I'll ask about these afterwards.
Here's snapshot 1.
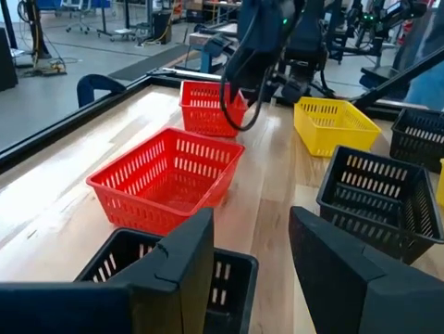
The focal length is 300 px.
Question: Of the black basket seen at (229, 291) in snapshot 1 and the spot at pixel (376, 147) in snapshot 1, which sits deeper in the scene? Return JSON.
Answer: {"result": "spot at pixel (376, 147) in snapshot 1"}

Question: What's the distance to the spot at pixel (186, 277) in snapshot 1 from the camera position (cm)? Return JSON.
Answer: {"result_cm": 6.2}

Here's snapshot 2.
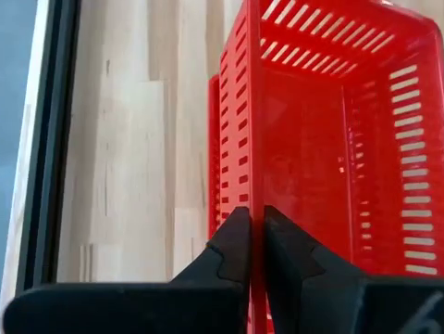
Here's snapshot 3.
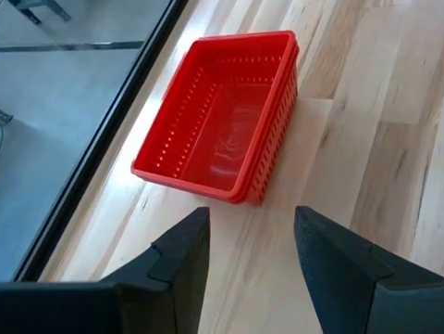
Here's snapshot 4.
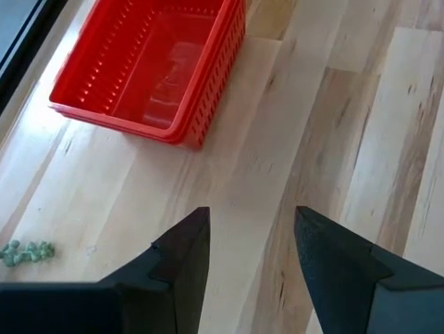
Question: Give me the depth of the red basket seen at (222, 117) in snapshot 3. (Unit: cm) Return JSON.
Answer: {"result_cm": 32.5}

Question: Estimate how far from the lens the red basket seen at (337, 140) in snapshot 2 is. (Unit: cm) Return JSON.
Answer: {"result_cm": 21.1}

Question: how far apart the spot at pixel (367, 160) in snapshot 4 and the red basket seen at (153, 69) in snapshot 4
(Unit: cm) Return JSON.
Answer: {"result_cm": 20.2}

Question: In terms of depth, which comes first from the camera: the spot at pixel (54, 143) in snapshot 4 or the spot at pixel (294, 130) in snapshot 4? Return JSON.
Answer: {"result": "spot at pixel (294, 130) in snapshot 4"}

